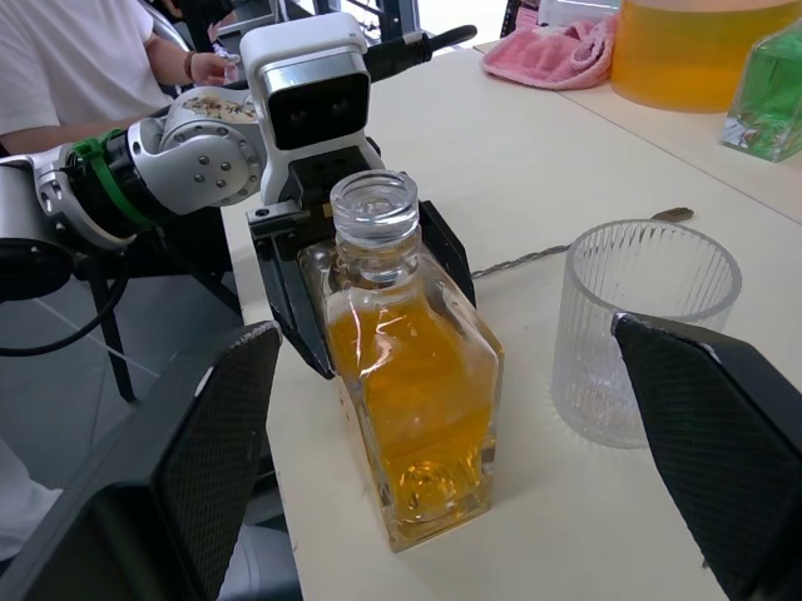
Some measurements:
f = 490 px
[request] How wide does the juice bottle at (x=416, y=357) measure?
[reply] To grasp the juice bottle at (x=416, y=357), the gripper must open about 5.3 cm.
